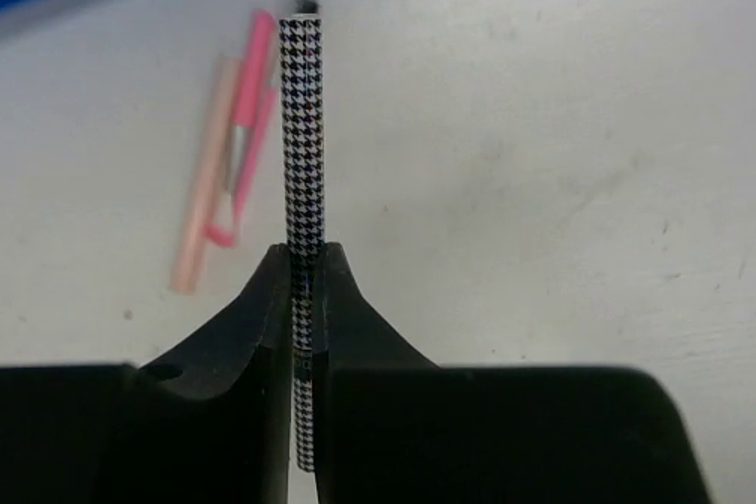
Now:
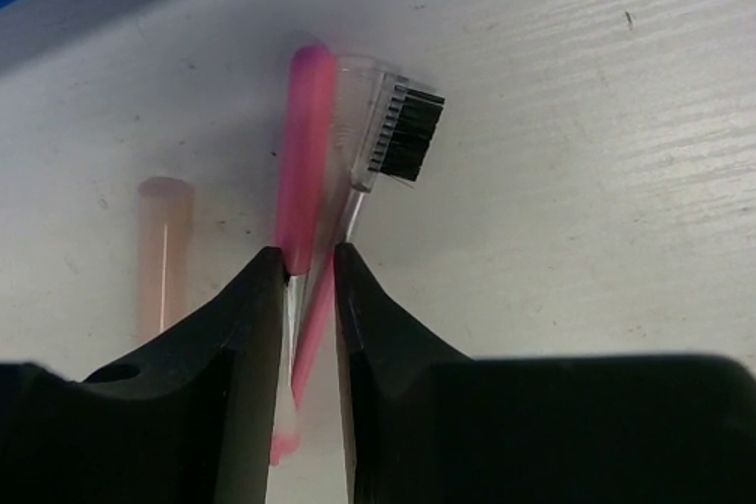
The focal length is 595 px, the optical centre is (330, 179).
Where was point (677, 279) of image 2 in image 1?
[444, 105]
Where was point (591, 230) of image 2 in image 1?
[401, 76]
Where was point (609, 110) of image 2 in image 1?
[405, 13]
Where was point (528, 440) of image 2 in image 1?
on the gripper
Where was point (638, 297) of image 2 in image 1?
[426, 116]
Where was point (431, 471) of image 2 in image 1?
on the gripper
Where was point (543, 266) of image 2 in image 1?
[379, 97]
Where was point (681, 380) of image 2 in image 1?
on the gripper
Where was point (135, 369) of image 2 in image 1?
on the gripper
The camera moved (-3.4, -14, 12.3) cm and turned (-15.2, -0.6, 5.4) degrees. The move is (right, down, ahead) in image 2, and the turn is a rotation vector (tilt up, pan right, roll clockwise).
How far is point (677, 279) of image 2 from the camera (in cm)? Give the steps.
In image 1: (444, 105)
Lens distortion: small
With the camera's turn undone = (444, 105) rotated by (15.2, 0.6, -5.4) degrees = (443, -77)
Disparity in y = -77 - 279 = -356 px
Pixels from centre = -77 - 179 = -256 px
Depth = (focal length * move down - pixels from centre * move ahead) / disparity = (595 * (-14) - (-256) * 12.3) / (-356) = (-8330 - (-3148.8)) / (-356) = -5181.2 / (-356) = 14.6 cm
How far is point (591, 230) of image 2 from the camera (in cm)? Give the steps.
In image 1: (401, 76)
Lens distortion: small
With the camera's turn undone = (401, 76) rotated by (15.2, 0.6, -5.4) degrees = (395, -106)
Disparity in y = -106 - 230 = -336 px
Pixels from centre = -106 - 179 = -285 px
Depth = (focal length * move down - pixels from centre * move ahead) / disparity = (595 * (-14) - (-285) * 12.3) / (-336) = (-8330 - (-3505.5)) / (-336) = -4824.5 / (-336) = 14.4 cm
